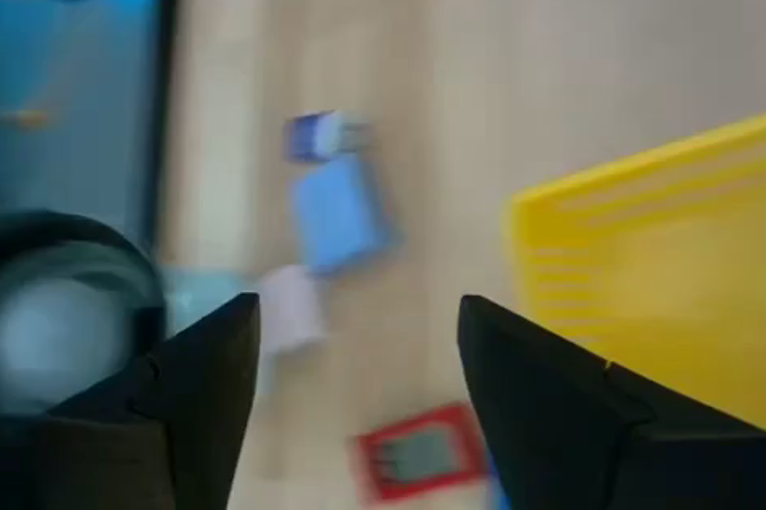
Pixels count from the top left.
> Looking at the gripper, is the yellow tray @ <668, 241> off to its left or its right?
Right.
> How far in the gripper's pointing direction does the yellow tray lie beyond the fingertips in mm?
102mm.
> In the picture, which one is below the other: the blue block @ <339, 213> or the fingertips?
The fingertips.
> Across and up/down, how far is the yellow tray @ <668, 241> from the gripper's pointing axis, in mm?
138mm right, then 24mm down.
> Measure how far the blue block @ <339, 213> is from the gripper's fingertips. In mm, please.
182mm.
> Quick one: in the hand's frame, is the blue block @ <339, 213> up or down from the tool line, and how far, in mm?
38mm down.
